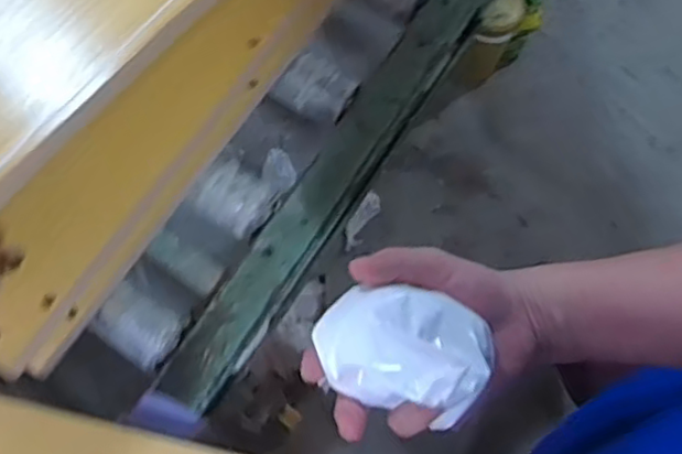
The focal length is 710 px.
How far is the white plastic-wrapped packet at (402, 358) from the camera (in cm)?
37.7
